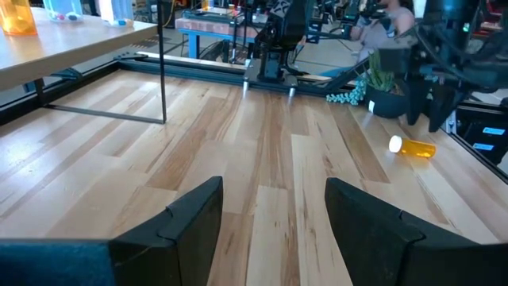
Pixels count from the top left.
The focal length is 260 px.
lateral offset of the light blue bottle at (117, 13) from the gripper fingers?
168 mm to the left
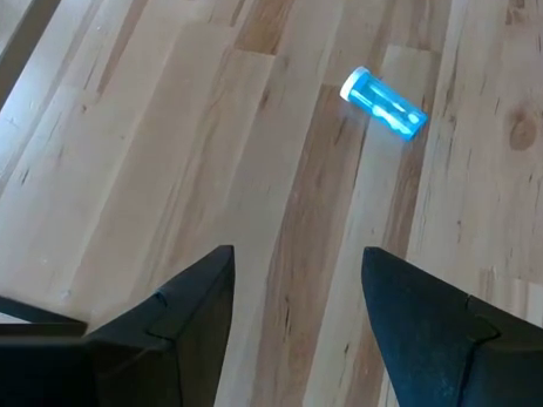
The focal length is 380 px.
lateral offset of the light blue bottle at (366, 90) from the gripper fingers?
59 mm to the right
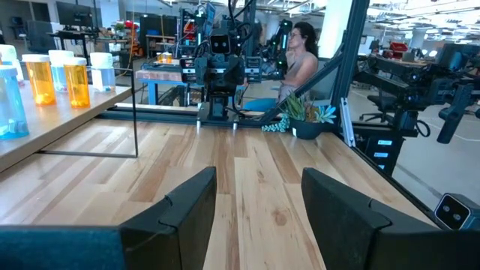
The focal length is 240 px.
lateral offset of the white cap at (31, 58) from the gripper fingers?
269 mm to the left
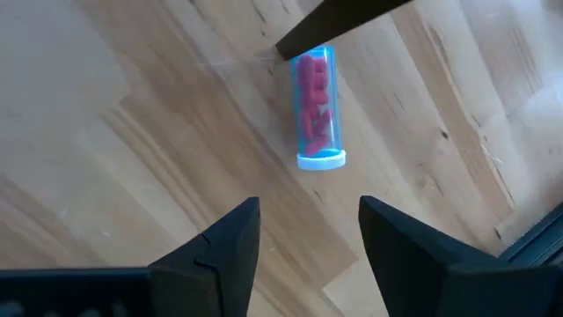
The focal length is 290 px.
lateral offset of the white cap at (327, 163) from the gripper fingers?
12 mm to the right
